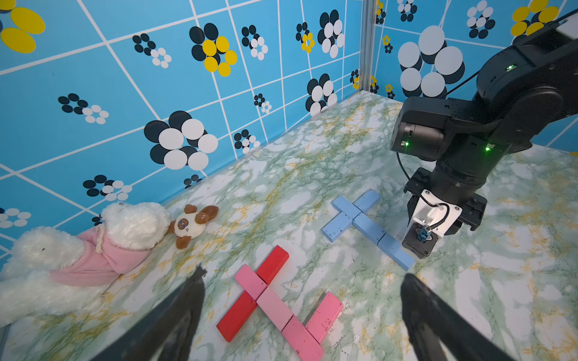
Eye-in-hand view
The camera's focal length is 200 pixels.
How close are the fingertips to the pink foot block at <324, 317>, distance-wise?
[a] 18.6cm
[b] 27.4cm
[b] 27.4cm
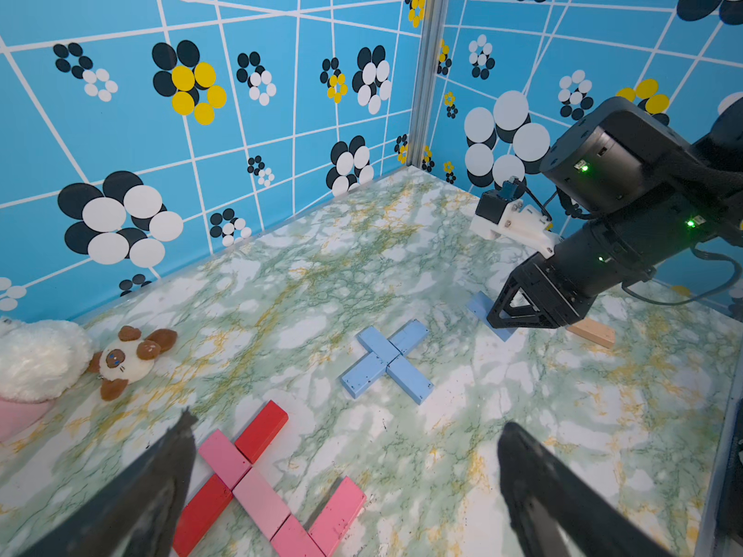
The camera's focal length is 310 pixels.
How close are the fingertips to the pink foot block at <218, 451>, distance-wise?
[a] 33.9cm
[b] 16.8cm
[a] 33.9cm
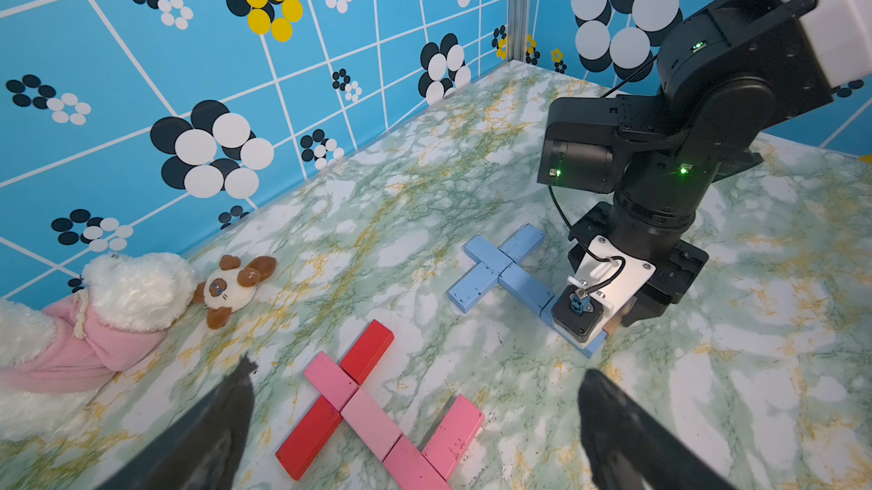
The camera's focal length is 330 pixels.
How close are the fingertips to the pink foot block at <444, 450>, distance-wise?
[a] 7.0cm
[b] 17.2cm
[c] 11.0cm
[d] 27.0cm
[d] 27.0cm
